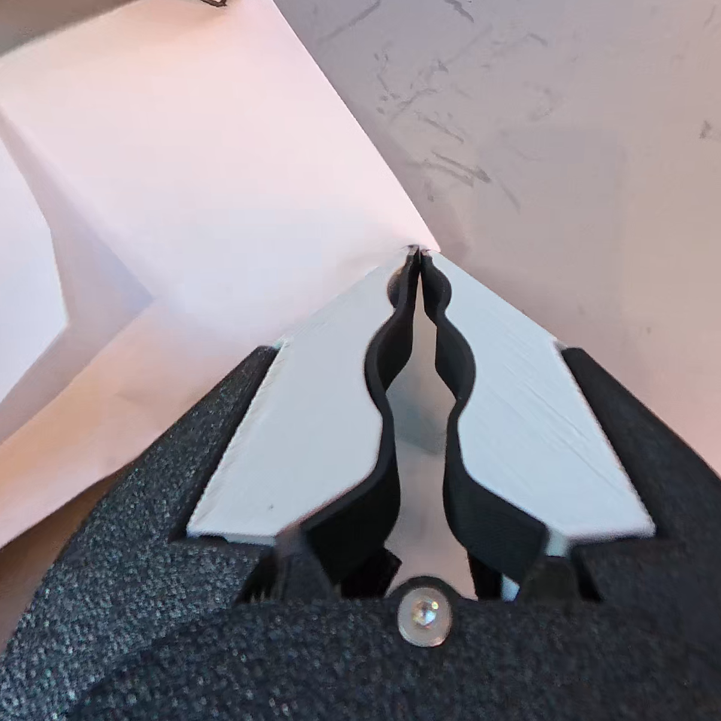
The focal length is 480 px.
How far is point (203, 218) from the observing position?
17.3 centimetres

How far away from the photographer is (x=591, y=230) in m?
0.147

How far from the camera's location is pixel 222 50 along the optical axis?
170 mm

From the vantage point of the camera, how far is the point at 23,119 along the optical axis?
18.4 centimetres

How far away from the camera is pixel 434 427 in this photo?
0.524 ft

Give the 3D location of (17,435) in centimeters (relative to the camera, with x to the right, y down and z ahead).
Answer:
(-11.4, 2.3, 18.5)

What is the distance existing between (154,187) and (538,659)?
0.180 m

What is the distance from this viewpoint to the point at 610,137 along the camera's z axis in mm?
145

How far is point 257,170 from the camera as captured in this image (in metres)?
0.169

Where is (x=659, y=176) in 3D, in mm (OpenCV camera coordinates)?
(100, -61, 142)

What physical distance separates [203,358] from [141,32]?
0.399 feet

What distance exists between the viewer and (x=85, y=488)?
0.600ft

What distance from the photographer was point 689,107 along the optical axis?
5.48 inches

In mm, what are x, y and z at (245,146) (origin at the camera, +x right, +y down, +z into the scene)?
(-40, -77, 169)
